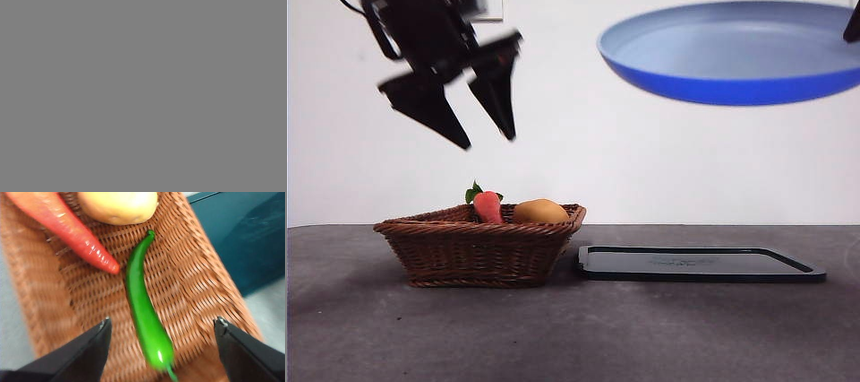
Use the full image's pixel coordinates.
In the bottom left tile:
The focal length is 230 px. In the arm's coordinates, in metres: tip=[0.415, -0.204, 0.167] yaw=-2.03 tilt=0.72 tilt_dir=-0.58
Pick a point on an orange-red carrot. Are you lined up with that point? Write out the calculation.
Orange-red carrot: at (60, 218)
Going straight down, the gripper lands at: (153, 341)
Error right in the image ≈ -0.098 m
Error up in the image ≈ 0.119 m
Image right, in the arm's axes = (cos(yaw), sin(yaw)) = (cos(-2.03), sin(-2.03)) = (-0.443, -0.896)
Image up, in the arm's axes = (-sin(yaw), cos(yaw)) = (0.896, -0.443)
Move = error right * image right + error up * image up = -0.098 * (-0.443, -0.896) + 0.119 * (0.896, -0.443) = (0.150, 0.035) m
Target = tip + move = (0.415, -0.204) + (0.150, 0.035) = (0.565, -0.169) m
Distance to move = sqrt(0.150^2 + 0.035^2) = 0.154 m
Lined up (within 0.02 m)? 0.154 >= 0.02, so no
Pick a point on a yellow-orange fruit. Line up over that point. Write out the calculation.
Yellow-orange fruit: at (118, 195)
Going straight down, the gripper lands at: (153, 341)
Error right in the image ≈ -0.041 m
Error up in the image ≈ 0.149 m
Image right, in the arm's axes = (cos(yaw), sin(yaw)) = (cos(-2.03), sin(-2.03)) = (-0.443, -0.896)
Image up, in the arm's axes = (-sin(yaw), cos(yaw)) = (0.896, -0.443)
Move = error right * image right + error up * image up = -0.041 * (-0.443, -0.896) + 0.149 * (0.896, -0.443) = (0.152, -0.029) m
Target = tip + move = (0.415, -0.204) + (0.152, -0.029) = (0.567, -0.233) m
Distance to move = sqrt(0.152^2 + (-0.029)^2) = 0.155 m
Lined up before the move (within 0.02 m)? 0.155 >= 0.02, so no
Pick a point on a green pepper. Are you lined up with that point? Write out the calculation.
Green pepper: at (146, 314)
Going straight down, the gripper lands at: (153, 341)
Error right in the image ≈ -0.008 m
Error up in the image ≈ 0.027 m
Image right, in the arm's axes = (cos(yaw), sin(yaw)) = (cos(-2.03), sin(-2.03)) = (-0.443, -0.896)
Image up, in the arm's axes = (-sin(yaw), cos(yaw)) = (0.896, -0.443)
Move = error right * image right + error up * image up = -0.008 * (-0.443, -0.896) + 0.027 * (0.896, -0.443) = (0.028, -0.005) m
Target = tip + move = (0.415, -0.204) + (0.028, -0.005) = (0.443, -0.209) m
Distance to move = sqrt(0.028^2 + (-0.005)^2) = 0.028 m
Lined up (within 0.02 m)? 0.028 >= 0.02, so no
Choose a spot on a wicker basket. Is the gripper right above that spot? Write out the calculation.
Wicker basket: at (200, 273)
Going straight down, the gripper lands at: (153, 341)
Error right in the image ≈ 0.052 m
Error up in the image ≈ 0.075 m
Image right, in the arm's axes = (cos(yaw), sin(yaw)) = (cos(-2.03), sin(-2.03)) = (-0.443, -0.896)
Image up, in the arm's axes = (-sin(yaw), cos(yaw)) = (0.896, -0.443)
Move = error right * image right + error up * image up = 0.052 * (-0.443, -0.896) + 0.075 * (0.896, -0.443) = (0.044, -0.080) m
Target = tip + move = (0.415, -0.204) + (0.044, -0.080) = (0.459, -0.284) m
Distance to move = sqrt(0.044^2 + (-0.080)^2) = 0.091 m
Lined up (within 0.02 m)? 0.091 >= 0.02, so no
